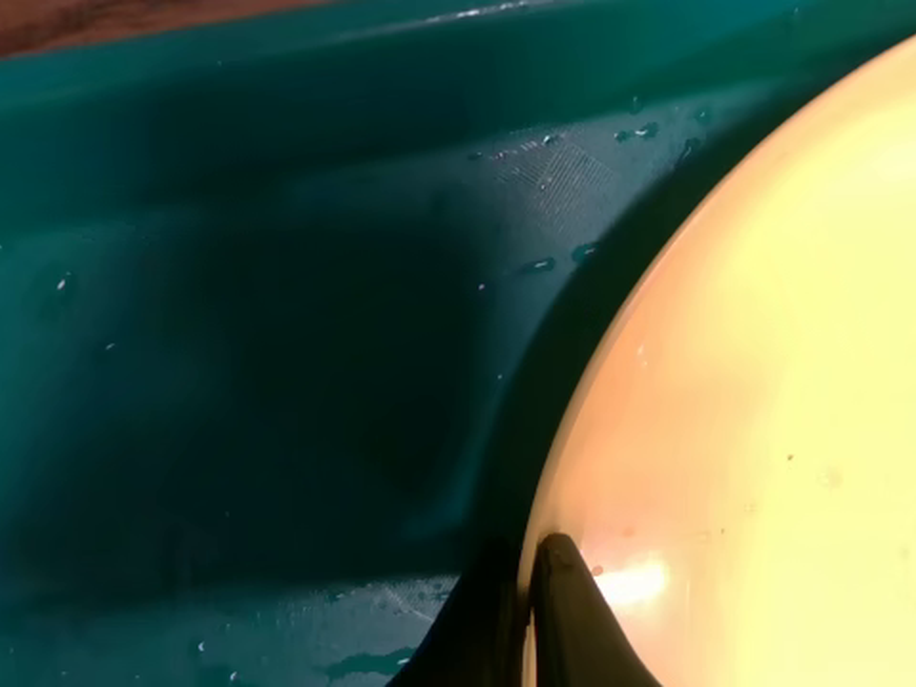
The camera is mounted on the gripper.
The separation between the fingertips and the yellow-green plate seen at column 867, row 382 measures six centimetres.
